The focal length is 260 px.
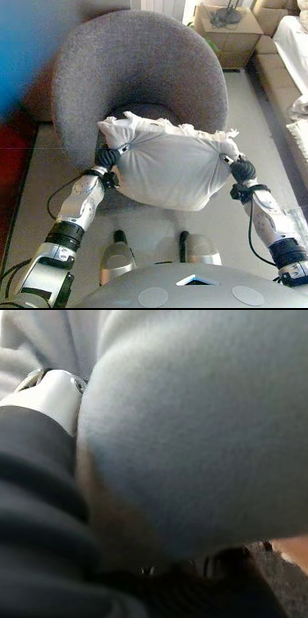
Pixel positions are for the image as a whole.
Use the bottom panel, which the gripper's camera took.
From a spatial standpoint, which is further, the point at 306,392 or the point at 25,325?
the point at 25,325

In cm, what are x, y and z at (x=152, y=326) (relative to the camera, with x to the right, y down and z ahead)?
(0.0, -3.2, 6.0)

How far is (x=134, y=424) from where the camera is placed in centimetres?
6.1

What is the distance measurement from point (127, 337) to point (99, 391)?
0.049ft

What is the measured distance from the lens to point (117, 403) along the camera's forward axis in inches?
2.43

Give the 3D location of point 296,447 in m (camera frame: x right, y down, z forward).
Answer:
(0.030, -0.004, 0.058)

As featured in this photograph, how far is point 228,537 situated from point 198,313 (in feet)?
0.174

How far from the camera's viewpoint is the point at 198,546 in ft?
0.229

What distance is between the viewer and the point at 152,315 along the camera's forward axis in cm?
6.0

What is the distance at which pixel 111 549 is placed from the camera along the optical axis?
70mm

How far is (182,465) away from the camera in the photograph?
61 mm

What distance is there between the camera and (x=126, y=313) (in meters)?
0.064

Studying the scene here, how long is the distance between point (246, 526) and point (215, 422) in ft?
0.091

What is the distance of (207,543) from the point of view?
0.228 feet

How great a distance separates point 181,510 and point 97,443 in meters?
0.026

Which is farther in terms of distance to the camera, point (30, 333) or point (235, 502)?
point (30, 333)

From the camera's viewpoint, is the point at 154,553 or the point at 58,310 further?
the point at 58,310

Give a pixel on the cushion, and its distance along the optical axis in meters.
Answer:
(256,393), 0.055 meters
